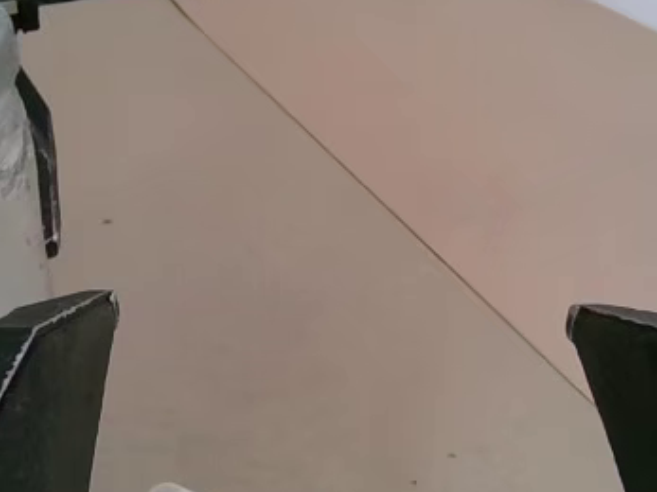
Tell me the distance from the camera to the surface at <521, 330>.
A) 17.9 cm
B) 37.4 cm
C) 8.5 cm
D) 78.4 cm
B
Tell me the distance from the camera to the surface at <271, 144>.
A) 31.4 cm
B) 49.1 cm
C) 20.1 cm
B
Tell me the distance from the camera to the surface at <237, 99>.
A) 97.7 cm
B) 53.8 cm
B
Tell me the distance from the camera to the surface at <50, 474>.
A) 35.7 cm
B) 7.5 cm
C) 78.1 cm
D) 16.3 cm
B
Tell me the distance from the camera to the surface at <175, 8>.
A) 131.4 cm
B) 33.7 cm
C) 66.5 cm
C
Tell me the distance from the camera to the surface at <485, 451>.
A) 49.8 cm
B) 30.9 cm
B
